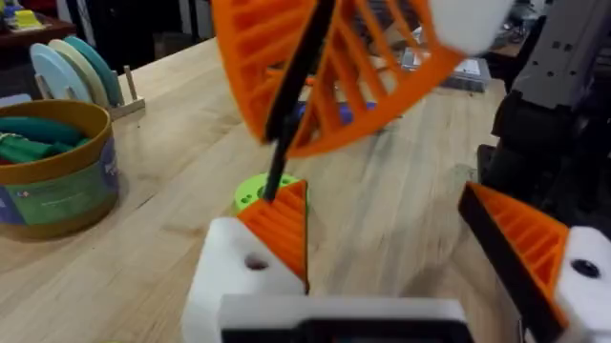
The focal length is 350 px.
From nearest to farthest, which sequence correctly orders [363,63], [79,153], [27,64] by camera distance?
1. [363,63]
2. [79,153]
3. [27,64]

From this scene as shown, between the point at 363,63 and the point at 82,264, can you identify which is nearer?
the point at 363,63

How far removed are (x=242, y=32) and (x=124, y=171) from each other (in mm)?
401

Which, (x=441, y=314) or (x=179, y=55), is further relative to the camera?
(x=179, y=55)

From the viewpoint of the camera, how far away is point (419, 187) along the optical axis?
0.478 m

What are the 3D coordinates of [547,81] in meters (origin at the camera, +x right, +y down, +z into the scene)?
(0.254, -0.097, 0.361)

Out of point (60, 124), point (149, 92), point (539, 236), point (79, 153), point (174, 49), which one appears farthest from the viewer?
point (174, 49)

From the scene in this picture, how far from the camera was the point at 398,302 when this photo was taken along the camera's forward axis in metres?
0.086

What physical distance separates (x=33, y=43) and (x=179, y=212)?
130.9 cm

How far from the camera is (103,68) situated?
0.529m

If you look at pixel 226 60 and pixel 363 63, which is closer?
pixel 363 63

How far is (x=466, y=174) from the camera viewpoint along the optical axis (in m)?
0.513

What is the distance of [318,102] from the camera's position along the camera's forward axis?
0.386 feet

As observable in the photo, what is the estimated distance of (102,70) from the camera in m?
0.527

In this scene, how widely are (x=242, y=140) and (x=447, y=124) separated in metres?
0.378

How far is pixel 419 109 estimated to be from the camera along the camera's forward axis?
27.17 inches

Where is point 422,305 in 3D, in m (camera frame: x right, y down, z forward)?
(0.029, 0.032, 0.086)

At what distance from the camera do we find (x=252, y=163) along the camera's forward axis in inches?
19.52

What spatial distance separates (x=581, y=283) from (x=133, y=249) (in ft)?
1.185

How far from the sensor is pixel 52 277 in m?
0.324

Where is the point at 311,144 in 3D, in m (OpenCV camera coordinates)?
(0.003, -0.011, 0.127)

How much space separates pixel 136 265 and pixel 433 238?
320mm

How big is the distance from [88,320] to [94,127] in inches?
8.87
